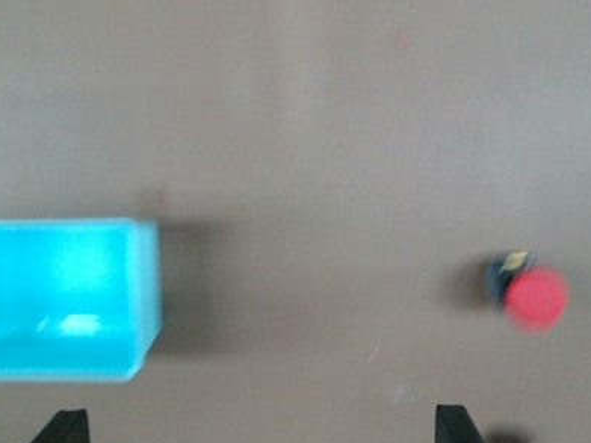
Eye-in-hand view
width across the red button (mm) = 42
